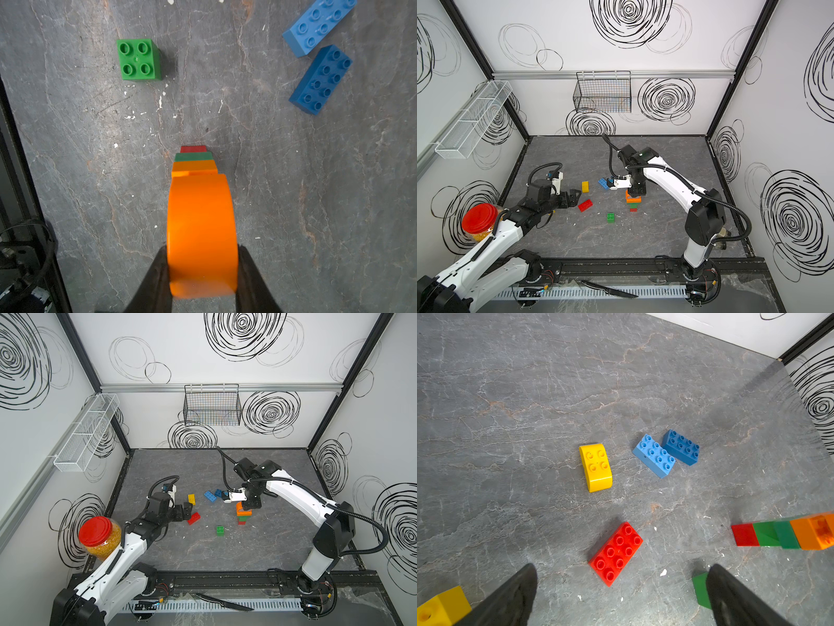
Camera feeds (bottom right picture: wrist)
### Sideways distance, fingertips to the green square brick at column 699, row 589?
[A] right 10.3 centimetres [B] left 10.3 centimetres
A

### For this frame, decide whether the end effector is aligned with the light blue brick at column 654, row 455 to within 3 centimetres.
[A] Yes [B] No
B

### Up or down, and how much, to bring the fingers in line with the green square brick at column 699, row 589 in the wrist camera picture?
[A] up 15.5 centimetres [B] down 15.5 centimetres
B

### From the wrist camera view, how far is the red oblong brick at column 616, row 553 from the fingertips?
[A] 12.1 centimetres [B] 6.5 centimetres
A

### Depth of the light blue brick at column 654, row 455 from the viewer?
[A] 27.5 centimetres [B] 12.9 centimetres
A

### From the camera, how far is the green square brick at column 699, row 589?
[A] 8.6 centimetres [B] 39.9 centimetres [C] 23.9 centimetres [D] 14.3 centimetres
C

